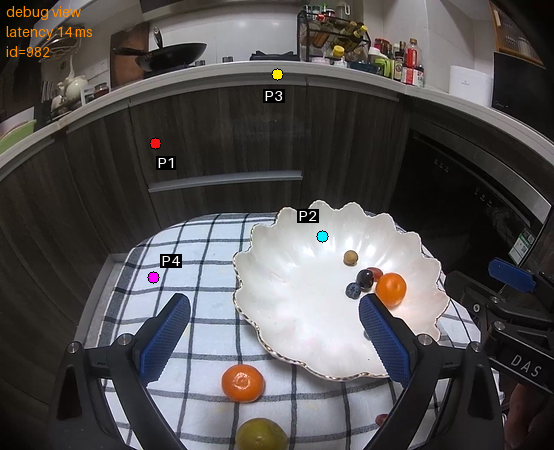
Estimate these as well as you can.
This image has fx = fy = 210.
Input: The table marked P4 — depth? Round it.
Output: ~30 cm
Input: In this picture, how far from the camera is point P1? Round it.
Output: ~59 cm
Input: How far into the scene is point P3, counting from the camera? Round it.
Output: ~50 cm
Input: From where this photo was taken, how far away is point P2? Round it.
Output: ~35 cm
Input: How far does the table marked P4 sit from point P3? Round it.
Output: ~62 cm
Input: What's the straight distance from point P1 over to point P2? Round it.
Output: ~62 cm
